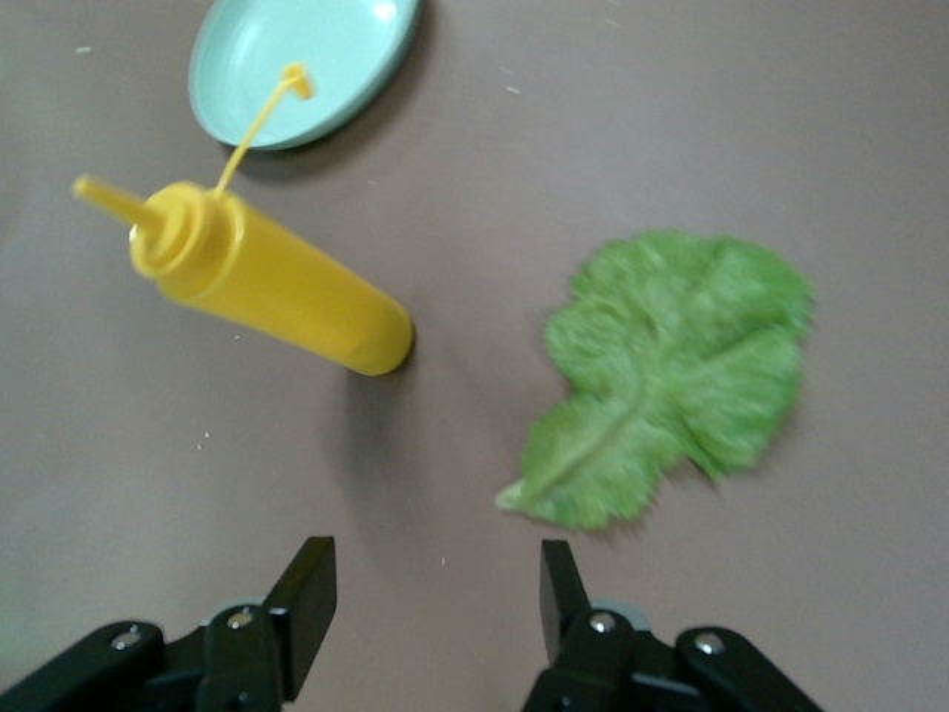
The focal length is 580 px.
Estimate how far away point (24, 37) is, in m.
0.634
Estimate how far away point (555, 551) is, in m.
0.145
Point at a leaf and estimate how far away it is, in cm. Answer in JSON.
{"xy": [668, 373], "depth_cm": 26.6}
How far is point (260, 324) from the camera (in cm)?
24.8
